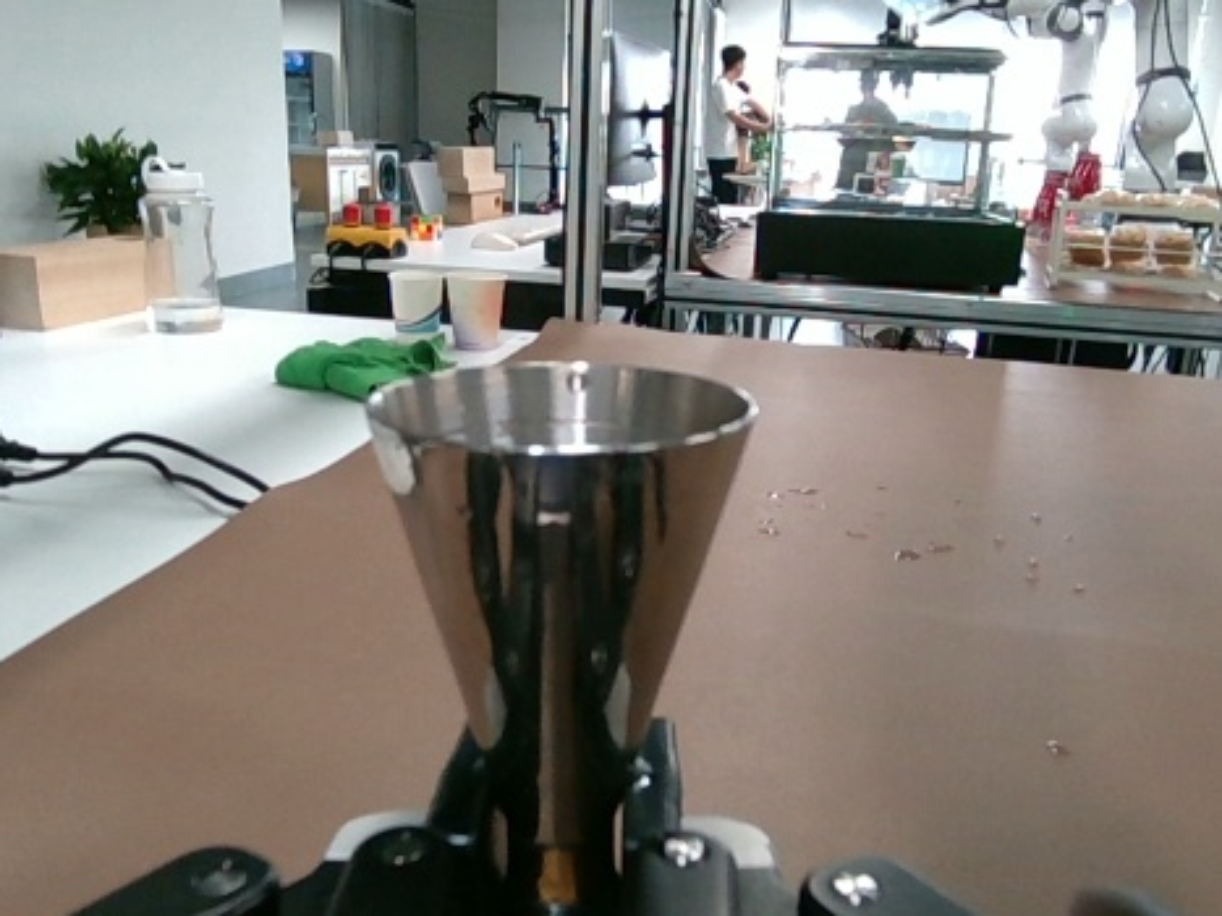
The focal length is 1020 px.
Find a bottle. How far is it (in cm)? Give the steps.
Location: (184, 299)
Endpoints: (144, 245), (209, 241)
Size in the image = √((209 − 144)² + (245 − 241)²) = 65 px
Actual size ≈ 7.7 cm
Depth = focal length × actual size ÷ size in the image = 1020 × 7.7 ÷ 65 = 120.8 cm
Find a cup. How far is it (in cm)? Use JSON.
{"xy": [474, 291], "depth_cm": 123.1}
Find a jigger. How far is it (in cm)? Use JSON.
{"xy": [561, 488], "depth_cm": 11.3}
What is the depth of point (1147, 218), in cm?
196.2
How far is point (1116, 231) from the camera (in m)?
1.974
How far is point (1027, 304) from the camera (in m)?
1.780
